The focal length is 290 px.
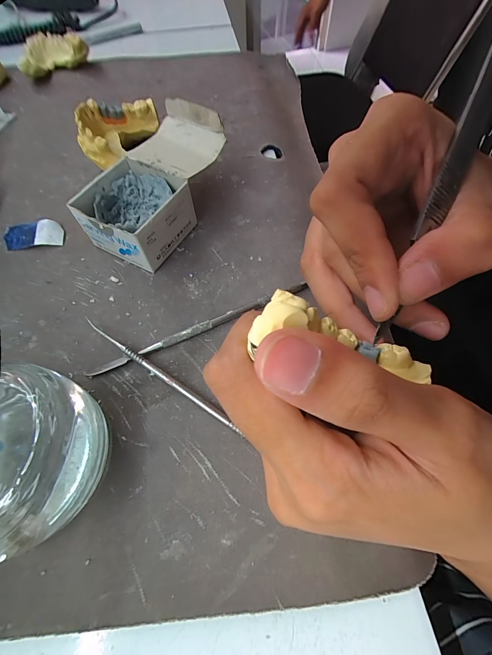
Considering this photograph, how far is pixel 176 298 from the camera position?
0.184m

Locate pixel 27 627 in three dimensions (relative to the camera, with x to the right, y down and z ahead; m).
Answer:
(-0.084, 0.115, 0.110)

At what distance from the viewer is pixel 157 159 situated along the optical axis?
19.4cm

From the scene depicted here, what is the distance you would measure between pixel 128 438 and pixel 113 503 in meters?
0.028

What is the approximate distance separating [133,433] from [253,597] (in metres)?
0.087

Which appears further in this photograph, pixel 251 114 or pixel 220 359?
pixel 251 114

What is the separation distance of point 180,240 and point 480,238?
16.8cm

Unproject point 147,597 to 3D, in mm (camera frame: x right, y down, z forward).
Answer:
(-39, 108, 115)

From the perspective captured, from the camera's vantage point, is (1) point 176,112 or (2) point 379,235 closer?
(2) point 379,235

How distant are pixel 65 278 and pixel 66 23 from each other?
0.412 meters

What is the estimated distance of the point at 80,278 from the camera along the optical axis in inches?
7.57

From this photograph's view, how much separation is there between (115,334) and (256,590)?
0.143 m

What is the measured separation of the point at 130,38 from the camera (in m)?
0.358

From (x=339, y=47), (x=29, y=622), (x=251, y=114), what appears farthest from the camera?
(x=339, y=47)

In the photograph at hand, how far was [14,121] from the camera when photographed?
278mm

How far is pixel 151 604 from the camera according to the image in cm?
11.3

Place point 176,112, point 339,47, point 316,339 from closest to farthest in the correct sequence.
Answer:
point 316,339
point 176,112
point 339,47

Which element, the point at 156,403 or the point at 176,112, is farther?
the point at 176,112

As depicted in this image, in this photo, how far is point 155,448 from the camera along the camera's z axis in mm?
144

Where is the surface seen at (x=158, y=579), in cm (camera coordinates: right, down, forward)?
(-3.6, 10.4, 11.8)

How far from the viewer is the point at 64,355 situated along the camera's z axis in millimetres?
167

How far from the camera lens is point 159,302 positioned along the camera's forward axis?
7.23 inches

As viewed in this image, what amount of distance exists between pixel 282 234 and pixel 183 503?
17.6 centimetres
